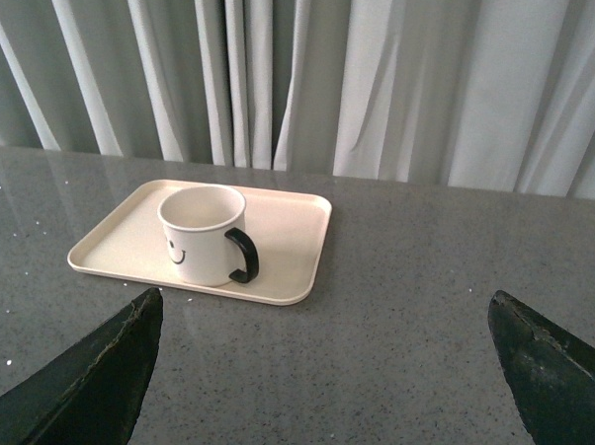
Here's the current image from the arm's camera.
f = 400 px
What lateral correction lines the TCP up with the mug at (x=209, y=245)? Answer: 10cm left
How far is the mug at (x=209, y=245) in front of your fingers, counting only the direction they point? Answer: around 26cm
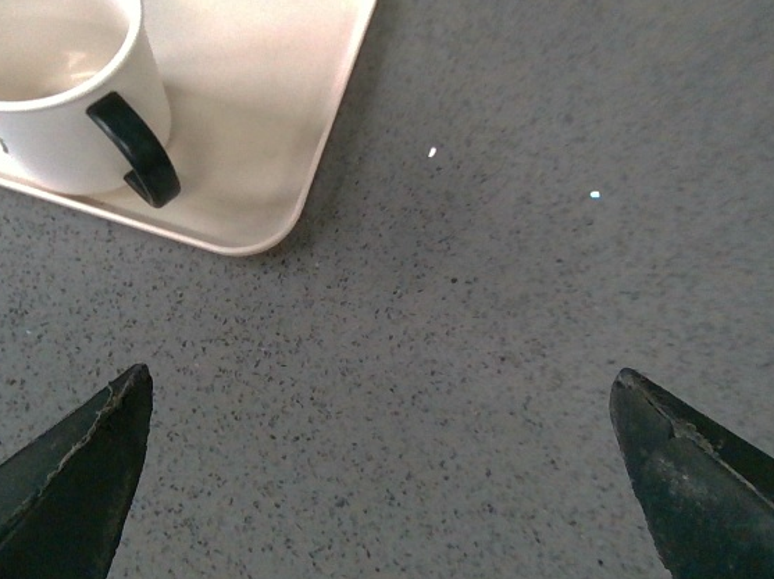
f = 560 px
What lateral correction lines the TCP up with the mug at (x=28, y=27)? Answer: 16cm left
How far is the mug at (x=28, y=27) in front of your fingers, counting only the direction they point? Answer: around 21cm
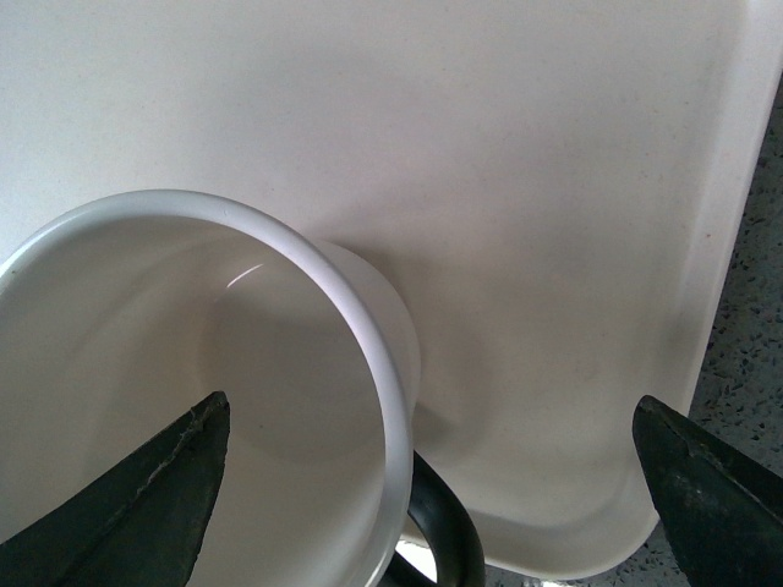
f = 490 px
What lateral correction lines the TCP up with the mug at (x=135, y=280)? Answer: 7cm left
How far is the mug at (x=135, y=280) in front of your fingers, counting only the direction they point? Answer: around 3cm
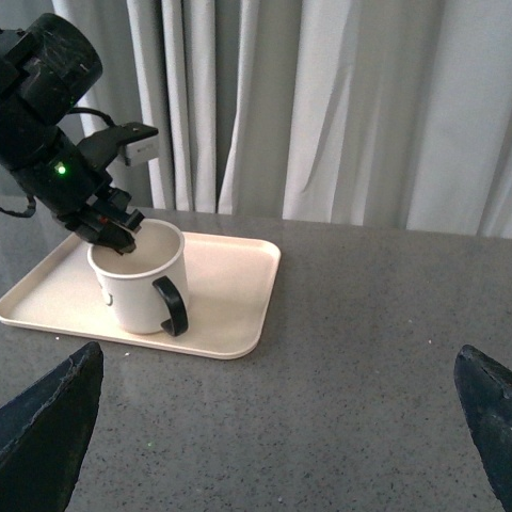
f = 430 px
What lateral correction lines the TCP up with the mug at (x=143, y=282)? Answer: 10cm left
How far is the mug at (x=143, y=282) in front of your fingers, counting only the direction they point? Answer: around 25cm
